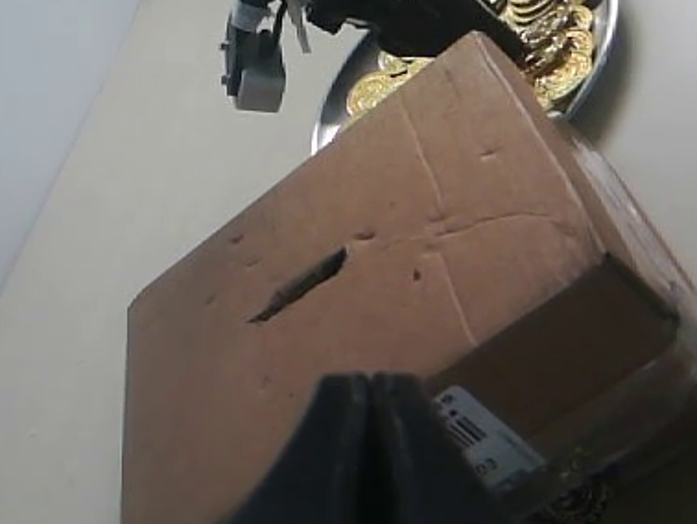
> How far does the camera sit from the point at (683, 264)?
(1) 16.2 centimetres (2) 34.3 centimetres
2
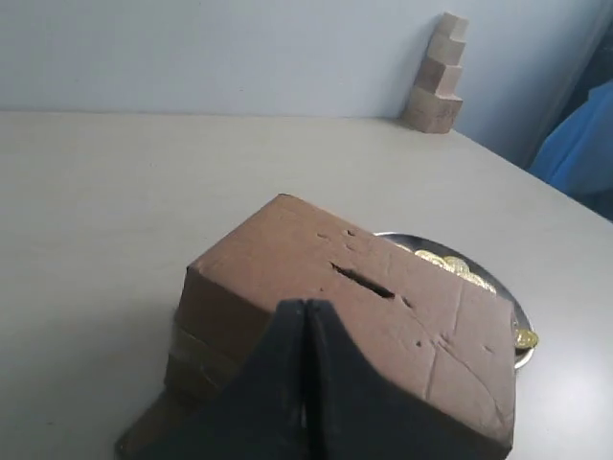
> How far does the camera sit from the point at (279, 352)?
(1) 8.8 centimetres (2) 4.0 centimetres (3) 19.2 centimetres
1
